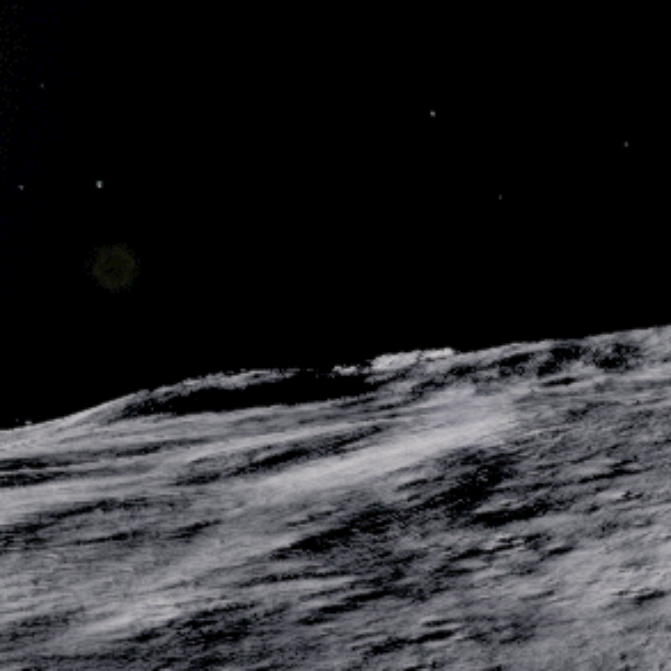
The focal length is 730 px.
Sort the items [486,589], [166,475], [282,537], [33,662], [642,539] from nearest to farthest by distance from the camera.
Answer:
1. [33,662]
2. [486,589]
3. [642,539]
4. [282,537]
5. [166,475]

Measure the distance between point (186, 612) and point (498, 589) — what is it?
733 centimetres

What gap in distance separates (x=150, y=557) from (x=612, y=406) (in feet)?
117

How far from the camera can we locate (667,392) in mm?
56347

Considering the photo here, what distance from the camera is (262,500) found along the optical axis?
1258 inches

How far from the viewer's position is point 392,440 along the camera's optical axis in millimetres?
48684

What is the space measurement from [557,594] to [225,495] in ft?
68.3

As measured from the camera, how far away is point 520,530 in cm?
2339

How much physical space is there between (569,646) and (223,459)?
40680 millimetres

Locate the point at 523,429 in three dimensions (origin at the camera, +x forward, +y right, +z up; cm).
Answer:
(4350, 1055, -558)

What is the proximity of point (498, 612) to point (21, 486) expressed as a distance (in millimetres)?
39384

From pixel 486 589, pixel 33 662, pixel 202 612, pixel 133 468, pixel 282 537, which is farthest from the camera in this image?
pixel 133 468

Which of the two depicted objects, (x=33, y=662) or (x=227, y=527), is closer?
(x=33, y=662)

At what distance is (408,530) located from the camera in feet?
80.9

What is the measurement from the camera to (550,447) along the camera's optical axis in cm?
3610

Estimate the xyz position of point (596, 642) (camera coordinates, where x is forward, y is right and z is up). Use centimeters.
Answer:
(1392, 467, -565)

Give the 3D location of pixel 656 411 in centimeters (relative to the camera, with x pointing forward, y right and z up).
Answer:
(4445, 1823, -454)

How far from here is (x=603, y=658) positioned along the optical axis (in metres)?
13.1

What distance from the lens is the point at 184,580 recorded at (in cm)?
2014

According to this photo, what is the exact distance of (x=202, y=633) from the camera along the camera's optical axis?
15.1m

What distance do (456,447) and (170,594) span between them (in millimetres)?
23946

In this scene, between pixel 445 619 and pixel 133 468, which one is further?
pixel 133 468

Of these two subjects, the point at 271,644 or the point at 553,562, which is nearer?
the point at 271,644
